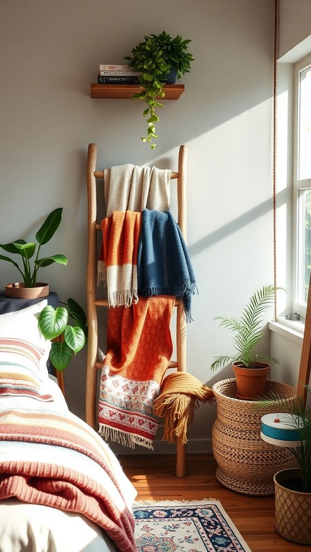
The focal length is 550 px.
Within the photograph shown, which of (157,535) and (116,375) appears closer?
(157,535)

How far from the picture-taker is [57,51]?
2805 millimetres

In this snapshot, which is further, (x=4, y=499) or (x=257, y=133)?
(x=257, y=133)

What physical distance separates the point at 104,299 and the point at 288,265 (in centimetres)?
103

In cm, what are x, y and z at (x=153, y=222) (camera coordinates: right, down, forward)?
(-1, -27, 272)

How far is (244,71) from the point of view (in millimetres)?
2908

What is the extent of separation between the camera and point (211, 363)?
3023mm

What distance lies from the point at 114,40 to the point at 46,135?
23.6 inches

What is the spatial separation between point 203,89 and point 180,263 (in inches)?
38.1

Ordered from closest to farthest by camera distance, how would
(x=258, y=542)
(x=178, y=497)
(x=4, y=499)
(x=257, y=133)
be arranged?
(x=4, y=499), (x=258, y=542), (x=178, y=497), (x=257, y=133)

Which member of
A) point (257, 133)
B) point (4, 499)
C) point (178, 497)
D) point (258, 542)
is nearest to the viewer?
point (4, 499)

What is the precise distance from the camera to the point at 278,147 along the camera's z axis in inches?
116

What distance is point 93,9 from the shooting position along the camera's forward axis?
2.81m

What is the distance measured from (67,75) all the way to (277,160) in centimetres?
120

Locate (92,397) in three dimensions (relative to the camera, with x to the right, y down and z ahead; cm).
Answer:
(-33, 63, 281)

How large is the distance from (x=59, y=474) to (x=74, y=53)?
2.20 metres

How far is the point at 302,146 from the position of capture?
290 cm

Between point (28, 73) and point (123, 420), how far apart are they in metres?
1.82

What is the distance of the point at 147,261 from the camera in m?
2.67

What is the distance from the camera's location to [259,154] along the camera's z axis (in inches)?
116

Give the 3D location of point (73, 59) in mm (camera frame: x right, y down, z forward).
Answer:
(-422, -1121, 2814)

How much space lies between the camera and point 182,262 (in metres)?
2.68

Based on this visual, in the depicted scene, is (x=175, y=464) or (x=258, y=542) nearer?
(x=258, y=542)
